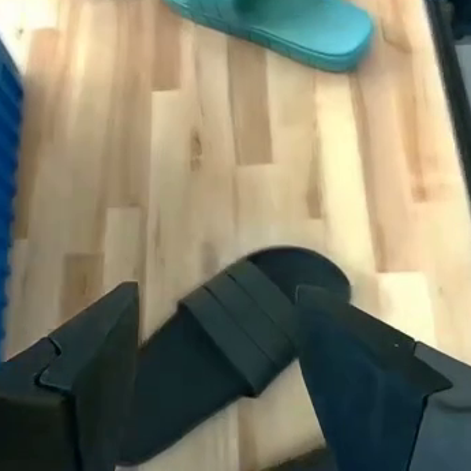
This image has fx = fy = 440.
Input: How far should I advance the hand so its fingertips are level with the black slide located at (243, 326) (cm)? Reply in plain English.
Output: In the pointing direction, the distance still to close between the jaws and the black slide located at (243, 326) is 21.3 centimeters.
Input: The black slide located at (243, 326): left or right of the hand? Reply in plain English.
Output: Measured against the claw, the black slide located at (243, 326) lies right.
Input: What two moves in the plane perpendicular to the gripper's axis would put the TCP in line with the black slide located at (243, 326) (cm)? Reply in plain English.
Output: The sideways and vertical offset from the gripper's axis to the black slide located at (243, 326) is 3.7 centimeters to the right and 14.1 centimeters down.
